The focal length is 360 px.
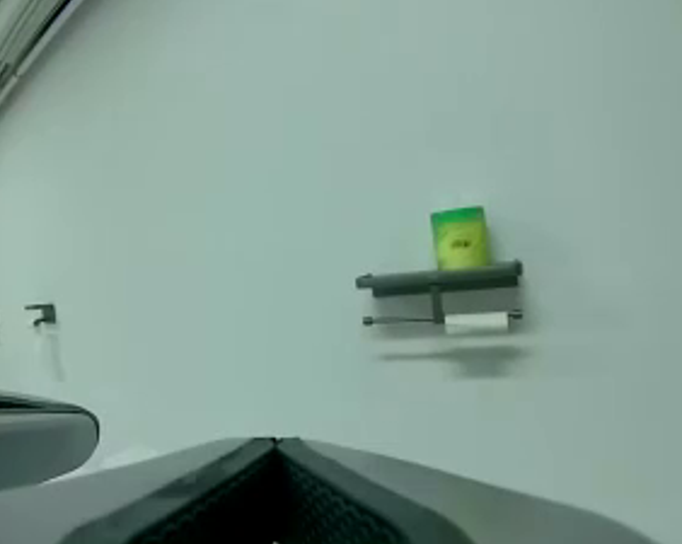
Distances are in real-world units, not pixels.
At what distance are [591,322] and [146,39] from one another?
5.107ft

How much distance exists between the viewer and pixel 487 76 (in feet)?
2.15

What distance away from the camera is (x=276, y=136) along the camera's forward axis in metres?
0.86

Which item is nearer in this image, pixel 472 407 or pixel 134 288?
pixel 472 407

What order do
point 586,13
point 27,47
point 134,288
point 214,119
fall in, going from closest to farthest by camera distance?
1. point 586,13
2. point 214,119
3. point 134,288
4. point 27,47

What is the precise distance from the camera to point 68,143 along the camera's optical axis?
132.5 centimetres

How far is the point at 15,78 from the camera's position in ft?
5.32

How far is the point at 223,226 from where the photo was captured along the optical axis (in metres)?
0.94

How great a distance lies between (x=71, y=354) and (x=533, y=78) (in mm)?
1923

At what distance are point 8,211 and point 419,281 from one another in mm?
2527

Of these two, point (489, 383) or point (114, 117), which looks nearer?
point (489, 383)

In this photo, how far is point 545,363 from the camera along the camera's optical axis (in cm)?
64.6

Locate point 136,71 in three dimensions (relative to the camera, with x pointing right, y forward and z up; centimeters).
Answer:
(-73.1, 109.4, 74.5)

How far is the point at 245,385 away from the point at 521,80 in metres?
0.95

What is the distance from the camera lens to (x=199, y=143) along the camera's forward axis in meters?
0.97

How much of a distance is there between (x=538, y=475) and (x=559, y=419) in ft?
0.41

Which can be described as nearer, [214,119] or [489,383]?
[489,383]

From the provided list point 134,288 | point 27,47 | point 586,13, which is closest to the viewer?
point 586,13

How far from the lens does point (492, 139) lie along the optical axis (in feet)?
2.18

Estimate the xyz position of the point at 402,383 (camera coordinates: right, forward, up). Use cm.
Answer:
(13.2, 76.1, -23.3)

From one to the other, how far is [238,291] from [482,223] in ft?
2.02

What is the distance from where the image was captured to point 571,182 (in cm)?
61.2

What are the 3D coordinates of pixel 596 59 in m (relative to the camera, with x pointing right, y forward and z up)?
(0.490, 0.568, 0.383)
